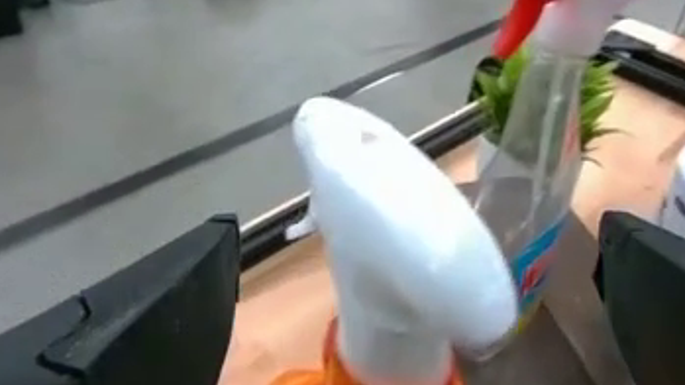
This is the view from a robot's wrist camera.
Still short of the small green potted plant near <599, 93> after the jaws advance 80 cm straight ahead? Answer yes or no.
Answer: no
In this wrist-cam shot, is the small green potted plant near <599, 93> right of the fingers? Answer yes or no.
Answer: yes
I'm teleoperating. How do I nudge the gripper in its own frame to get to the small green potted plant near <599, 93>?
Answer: right: 16.2 cm, down: 8.2 cm, forward: 35.7 cm
